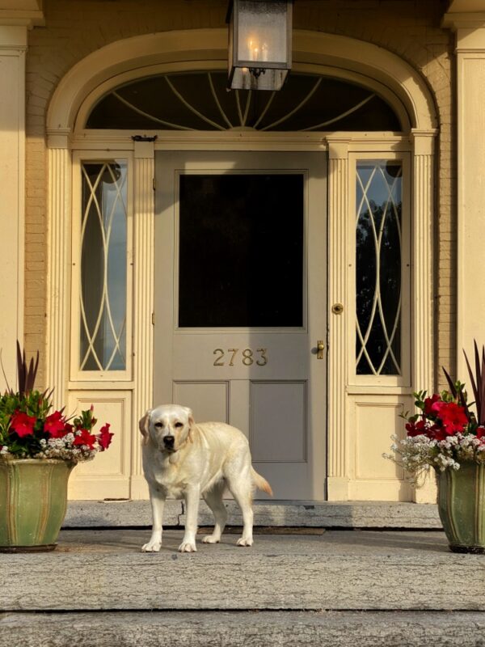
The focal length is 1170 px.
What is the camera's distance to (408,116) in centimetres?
878

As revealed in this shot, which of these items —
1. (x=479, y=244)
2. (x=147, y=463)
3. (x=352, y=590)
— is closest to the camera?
(x=352, y=590)

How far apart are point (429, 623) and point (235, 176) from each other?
465 centimetres

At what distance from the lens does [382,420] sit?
8.61 metres

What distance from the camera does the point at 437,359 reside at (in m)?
8.44

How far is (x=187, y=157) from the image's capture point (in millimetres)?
8781

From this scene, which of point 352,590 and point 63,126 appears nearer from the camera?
point 352,590

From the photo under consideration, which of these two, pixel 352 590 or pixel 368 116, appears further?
pixel 368 116

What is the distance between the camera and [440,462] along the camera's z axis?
247 inches

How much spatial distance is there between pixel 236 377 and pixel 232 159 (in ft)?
5.36

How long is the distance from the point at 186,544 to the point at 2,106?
3.75 metres

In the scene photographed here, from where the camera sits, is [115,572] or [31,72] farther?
[31,72]

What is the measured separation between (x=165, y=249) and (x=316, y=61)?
5.96 feet

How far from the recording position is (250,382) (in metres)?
8.65

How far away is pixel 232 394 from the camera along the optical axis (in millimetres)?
8641

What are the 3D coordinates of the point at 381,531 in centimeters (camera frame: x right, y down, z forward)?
(95, 141, 795)

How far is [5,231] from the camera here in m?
8.38

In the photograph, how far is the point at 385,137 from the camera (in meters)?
8.77

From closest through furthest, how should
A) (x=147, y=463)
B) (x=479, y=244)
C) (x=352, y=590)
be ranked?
(x=352, y=590) < (x=147, y=463) < (x=479, y=244)

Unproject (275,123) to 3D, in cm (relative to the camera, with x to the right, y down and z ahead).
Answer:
(25, -152, 888)

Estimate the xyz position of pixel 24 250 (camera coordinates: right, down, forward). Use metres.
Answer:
(-1.56, -0.52, 8.40)

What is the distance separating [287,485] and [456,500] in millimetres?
2450

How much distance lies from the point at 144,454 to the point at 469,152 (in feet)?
11.7
